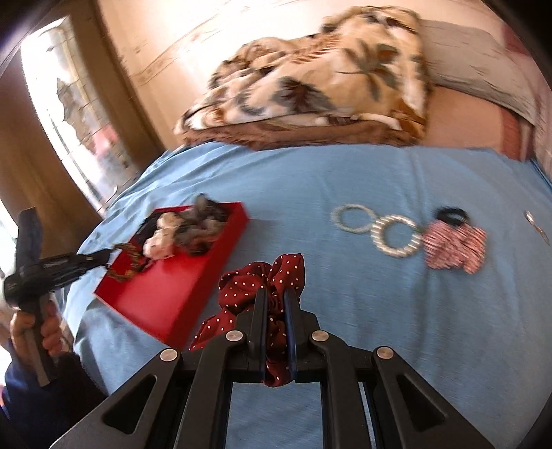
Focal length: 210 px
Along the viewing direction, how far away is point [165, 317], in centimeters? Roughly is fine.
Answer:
~25 centimeters.
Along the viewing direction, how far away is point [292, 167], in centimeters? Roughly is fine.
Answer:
~43 centimeters.
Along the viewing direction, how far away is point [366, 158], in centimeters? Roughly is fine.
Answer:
~38 centimeters.
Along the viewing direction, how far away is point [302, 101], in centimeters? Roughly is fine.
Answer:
~40 centimeters.
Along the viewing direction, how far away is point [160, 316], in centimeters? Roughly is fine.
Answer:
~25 centimeters.
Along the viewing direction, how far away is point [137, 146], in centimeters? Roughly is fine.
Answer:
~98 centimeters.
